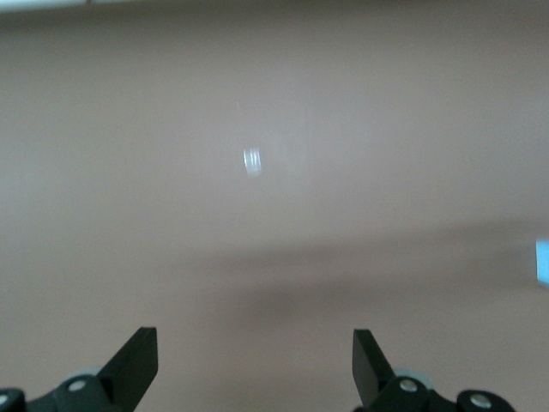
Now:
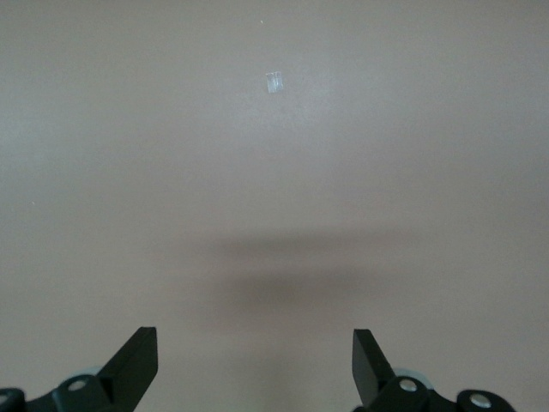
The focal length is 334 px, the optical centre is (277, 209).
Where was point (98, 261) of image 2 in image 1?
[75, 353]
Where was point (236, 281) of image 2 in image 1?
[221, 370]
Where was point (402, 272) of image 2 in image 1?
[393, 355]
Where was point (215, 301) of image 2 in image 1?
[200, 392]
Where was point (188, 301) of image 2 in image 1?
[171, 393]
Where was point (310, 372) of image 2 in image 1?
out of view
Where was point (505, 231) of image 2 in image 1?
[495, 308]
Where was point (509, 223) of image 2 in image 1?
[498, 300]
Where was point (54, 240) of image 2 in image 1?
[29, 333]
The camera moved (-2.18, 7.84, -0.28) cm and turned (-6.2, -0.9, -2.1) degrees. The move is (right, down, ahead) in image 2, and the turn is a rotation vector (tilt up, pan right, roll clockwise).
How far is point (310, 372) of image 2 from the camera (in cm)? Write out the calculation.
In image 1: out of view, so can't triangulate
Estimated depth ≈ 60.5 cm
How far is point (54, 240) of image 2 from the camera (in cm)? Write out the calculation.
In image 1: (29, 333)
Lens distortion: small
Without the rotation = (29, 333) rotated by (6.2, 0.9, 2.1) degrees = (41, 284)
Disparity in y = 284 - 240 = 44 px
Pixels from centre = 284 - 209 = 75 px
Depth = (focal length · move down - pixels from centre · move ahead) / disparity = (334 · 7.84 - 75 · (-0.28)) / 44 = (2618.56 - (-21)) / 44 = 2639.56 / 44 = 60.0 cm
